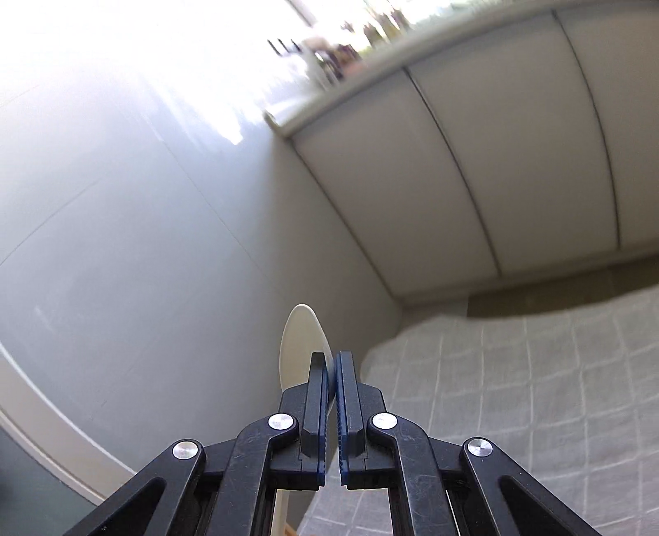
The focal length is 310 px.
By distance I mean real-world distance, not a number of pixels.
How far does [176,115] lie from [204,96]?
0.360 feet

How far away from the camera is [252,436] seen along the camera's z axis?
6.0cm

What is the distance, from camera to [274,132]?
767mm

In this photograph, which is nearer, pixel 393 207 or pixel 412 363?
pixel 412 363

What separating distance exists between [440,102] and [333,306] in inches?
22.79

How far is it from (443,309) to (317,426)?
0.95 m

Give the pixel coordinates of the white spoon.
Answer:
(298, 346)

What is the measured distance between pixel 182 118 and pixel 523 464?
851mm

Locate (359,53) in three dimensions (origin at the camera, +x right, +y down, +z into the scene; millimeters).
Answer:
(119, -904, 988)

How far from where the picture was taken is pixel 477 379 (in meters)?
0.38

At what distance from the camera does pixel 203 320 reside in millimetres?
546

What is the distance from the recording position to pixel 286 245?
736mm

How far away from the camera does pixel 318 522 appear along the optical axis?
32.1 cm

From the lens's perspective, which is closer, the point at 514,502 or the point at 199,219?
the point at 514,502

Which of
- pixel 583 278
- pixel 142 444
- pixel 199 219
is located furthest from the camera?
pixel 583 278

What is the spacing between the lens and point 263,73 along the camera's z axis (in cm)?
77.1

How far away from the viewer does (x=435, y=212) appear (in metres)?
0.76

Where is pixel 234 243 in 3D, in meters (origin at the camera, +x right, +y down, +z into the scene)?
(-0.203, -0.074, 0.626)
